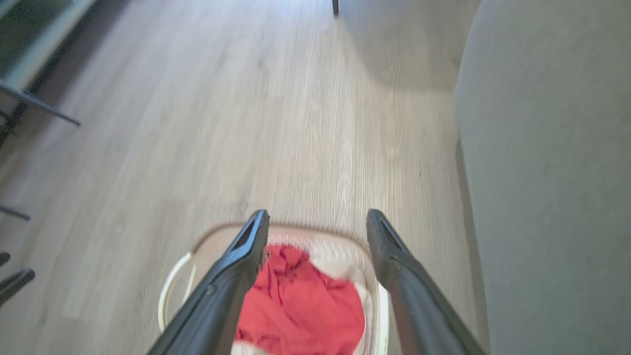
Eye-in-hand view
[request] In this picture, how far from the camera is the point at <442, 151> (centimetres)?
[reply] That's 48.5 cm.
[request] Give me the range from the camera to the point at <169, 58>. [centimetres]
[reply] About 98.4 cm.
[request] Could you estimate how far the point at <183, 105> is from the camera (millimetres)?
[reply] Approximately 816 mm.
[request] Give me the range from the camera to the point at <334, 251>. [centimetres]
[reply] I'd say 37.6 cm.
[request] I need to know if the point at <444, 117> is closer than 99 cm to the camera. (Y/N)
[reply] Y.
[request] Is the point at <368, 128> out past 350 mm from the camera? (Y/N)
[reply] Y.
